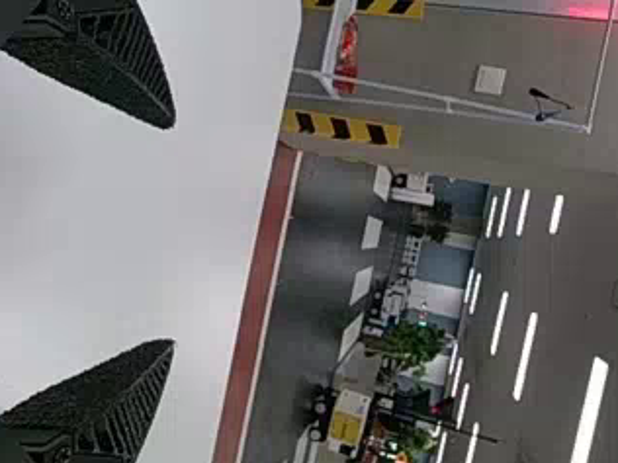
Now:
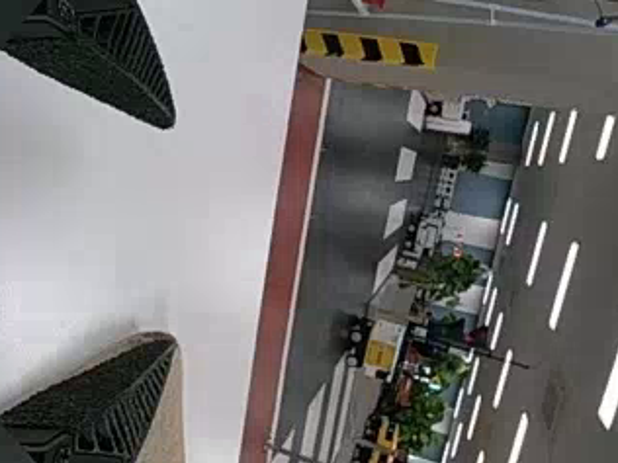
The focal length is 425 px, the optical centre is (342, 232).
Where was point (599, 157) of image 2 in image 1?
[552, 231]
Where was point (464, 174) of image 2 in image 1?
[428, 244]
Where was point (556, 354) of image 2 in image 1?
[521, 427]
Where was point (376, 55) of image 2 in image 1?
[345, 134]
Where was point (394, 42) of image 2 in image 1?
[361, 123]
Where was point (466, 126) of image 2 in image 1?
[430, 198]
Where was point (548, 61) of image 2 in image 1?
[499, 146]
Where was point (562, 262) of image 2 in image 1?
[523, 332]
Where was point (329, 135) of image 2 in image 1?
[298, 204]
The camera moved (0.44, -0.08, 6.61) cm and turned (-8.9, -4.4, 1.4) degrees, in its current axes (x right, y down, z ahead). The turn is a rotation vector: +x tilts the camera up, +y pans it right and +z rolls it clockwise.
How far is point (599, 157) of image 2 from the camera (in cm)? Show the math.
In image 1: (552, 231)
Lens distortion: small
Corrected for the turn = (552, 231) rotated by (8.9, 4.4, -1.4) degrees = (597, 157)
Parallax in x = 597 - 599 = -2 px, too small to triangulate
Depth ≈ 565.0 cm
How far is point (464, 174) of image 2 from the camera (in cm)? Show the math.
In image 1: (428, 244)
Lens distortion: small
Corrected for the turn = (428, 244) rotated by (8.9, 4.4, -1.4) degrees = (463, 175)
Parallax in x = 463 - 464 = -1 px, too small to triangulate
Depth ≈ 1389.6 cm
